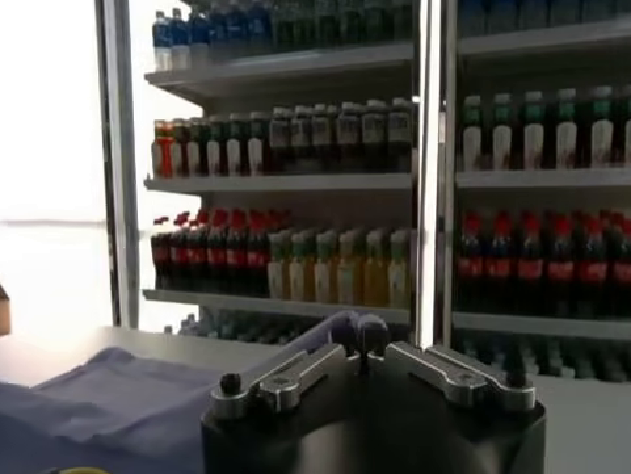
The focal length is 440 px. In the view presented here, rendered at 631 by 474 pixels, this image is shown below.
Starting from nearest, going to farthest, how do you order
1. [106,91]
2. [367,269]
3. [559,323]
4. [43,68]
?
[559,323]
[367,269]
[106,91]
[43,68]

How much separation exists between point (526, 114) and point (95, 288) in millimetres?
2358

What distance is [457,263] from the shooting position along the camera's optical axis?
3.590 ft

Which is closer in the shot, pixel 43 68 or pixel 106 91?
pixel 106 91

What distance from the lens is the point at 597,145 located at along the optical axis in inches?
38.59

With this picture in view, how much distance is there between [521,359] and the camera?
1.094 meters

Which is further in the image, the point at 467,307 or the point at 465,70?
the point at 465,70

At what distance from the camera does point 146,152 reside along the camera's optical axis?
226.8 cm

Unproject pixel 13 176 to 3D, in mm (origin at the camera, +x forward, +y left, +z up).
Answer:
(2654, 1746, 350)

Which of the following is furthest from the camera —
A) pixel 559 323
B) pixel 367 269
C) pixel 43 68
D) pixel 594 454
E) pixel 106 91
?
pixel 43 68

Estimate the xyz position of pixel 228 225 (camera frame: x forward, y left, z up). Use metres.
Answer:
(1.391, 0.268, 0.037)

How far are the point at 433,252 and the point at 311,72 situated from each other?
0.667m

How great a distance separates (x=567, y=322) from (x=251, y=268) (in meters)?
0.864

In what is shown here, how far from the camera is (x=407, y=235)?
115.9 centimetres

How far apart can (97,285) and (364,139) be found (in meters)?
1.941

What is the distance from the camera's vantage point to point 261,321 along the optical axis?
61.21 inches

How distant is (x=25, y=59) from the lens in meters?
2.534

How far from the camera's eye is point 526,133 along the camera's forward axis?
1.034m

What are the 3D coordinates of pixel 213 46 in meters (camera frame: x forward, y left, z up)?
(1.386, 0.316, 0.593)

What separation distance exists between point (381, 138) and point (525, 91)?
0.498m

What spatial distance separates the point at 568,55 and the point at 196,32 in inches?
42.94

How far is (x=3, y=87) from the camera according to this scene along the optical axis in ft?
8.581
